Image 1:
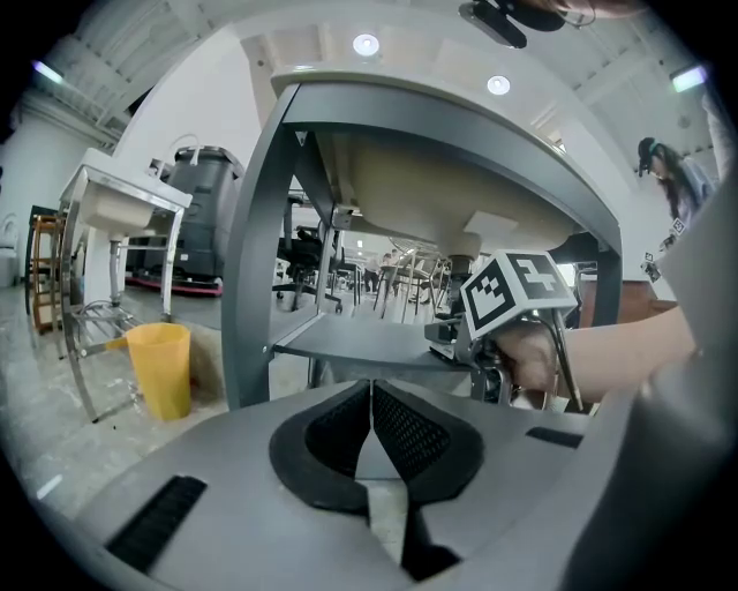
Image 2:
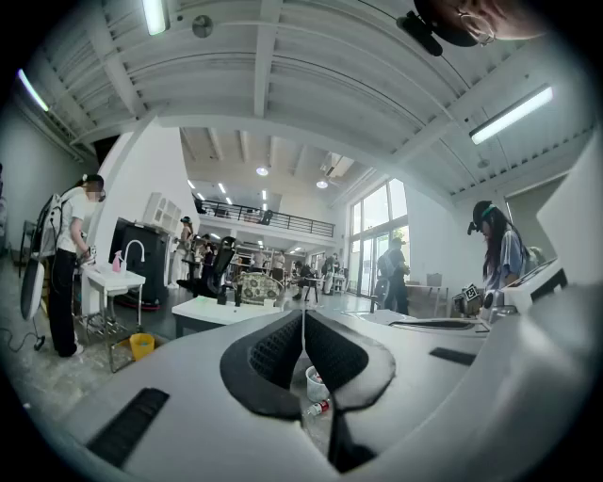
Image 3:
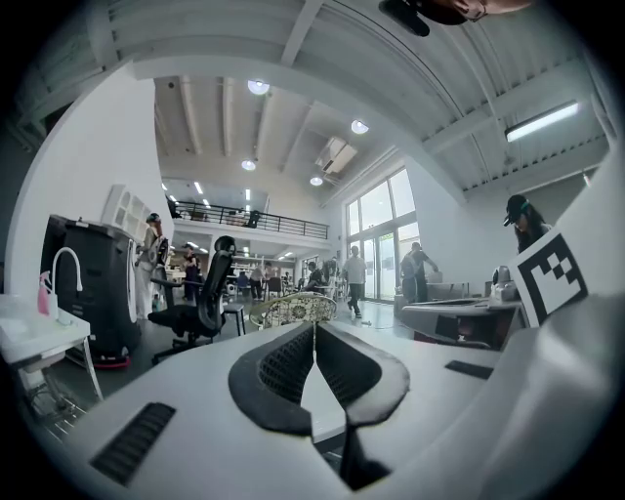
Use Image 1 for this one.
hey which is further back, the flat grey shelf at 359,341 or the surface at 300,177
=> flat grey shelf at 359,341
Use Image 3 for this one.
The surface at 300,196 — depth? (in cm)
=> 662.5
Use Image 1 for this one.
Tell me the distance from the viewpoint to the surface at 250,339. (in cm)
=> 15.4
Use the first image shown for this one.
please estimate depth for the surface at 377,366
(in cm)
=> 22.0
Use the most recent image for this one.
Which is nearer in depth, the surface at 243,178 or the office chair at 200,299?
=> office chair at 200,299
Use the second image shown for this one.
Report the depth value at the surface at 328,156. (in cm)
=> 512.1
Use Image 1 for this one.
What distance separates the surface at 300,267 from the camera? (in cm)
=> 123.1
